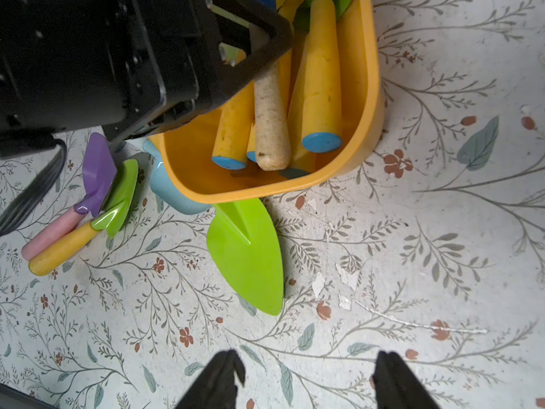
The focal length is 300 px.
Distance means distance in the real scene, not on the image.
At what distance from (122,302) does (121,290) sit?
1.3 centimetres

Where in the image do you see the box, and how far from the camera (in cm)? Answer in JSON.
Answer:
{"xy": [372, 71], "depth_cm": 14.5}

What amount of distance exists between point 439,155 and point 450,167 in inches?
0.41

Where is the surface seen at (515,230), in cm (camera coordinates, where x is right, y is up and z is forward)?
(14.5, -1.4, 16.3)

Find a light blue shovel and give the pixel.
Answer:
(170, 193)

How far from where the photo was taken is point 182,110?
131 mm

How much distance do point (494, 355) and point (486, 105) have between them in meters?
0.14

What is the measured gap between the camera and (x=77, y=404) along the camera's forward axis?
0.42 m

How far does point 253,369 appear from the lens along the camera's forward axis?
26.9cm

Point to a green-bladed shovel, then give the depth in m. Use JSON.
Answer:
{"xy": [249, 253], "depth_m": 0.268}

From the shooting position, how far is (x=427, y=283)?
19.0 cm

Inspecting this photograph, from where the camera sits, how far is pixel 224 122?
0.22m

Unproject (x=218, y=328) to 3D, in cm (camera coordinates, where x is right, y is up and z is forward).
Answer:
(-4.8, -10.7, 29.2)

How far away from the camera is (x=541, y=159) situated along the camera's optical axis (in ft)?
0.51

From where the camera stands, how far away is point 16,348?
20.43 inches

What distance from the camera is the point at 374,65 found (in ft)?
0.47

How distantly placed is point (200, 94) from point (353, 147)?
0.08m

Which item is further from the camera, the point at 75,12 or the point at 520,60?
the point at 520,60

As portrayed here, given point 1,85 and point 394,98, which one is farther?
point 394,98

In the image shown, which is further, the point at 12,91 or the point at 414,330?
the point at 414,330
